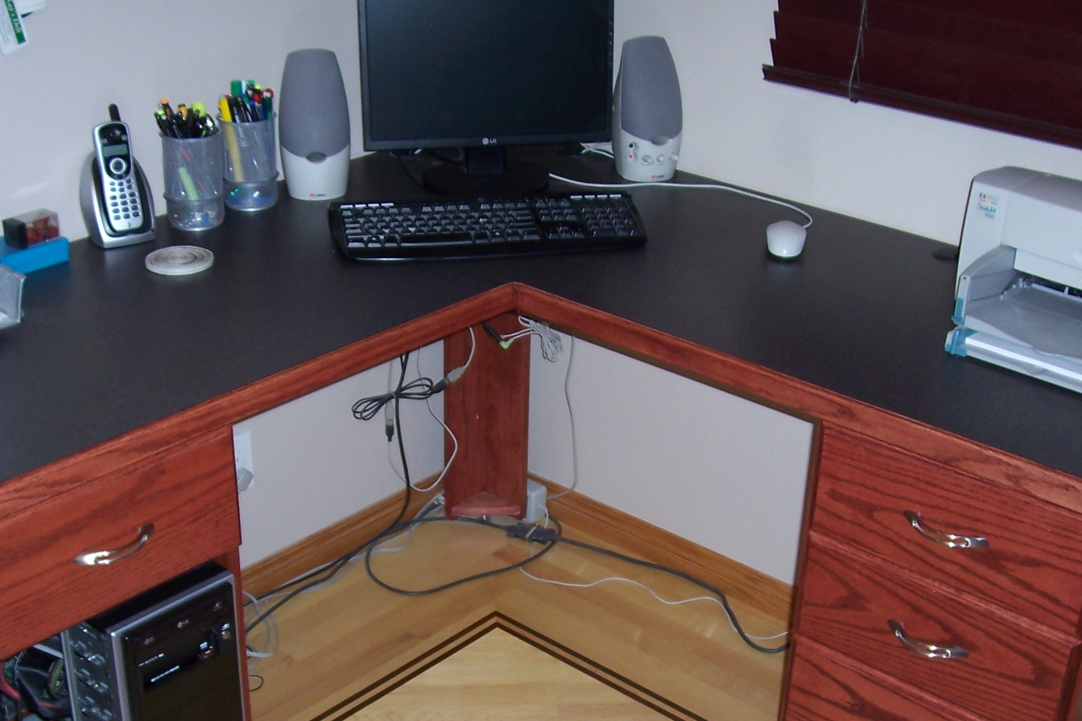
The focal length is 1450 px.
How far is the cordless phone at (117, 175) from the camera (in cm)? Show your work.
Edge pixels: (111, 103), (139, 243)
Actual size across the line of sight ≈ 20.7 cm
Size in the image = √((139 − 111)² + (243 − 103)²) = 143 px
Depth = focal length × actual size ÷ size in the image = 1450 × 20.7 ÷ 143 = 209.9 cm
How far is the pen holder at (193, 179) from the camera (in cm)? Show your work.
Edge pixels: (192, 137), (196, 231)
Actual size across the line of sight ≈ 14.1 cm
Size in the image = √((196 − 192)² + (231 − 137)²) = 94 px
Depth = focal length × actual size ÷ size in the image = 1450 × 14.1 ÷ 94 = 217.5 cm
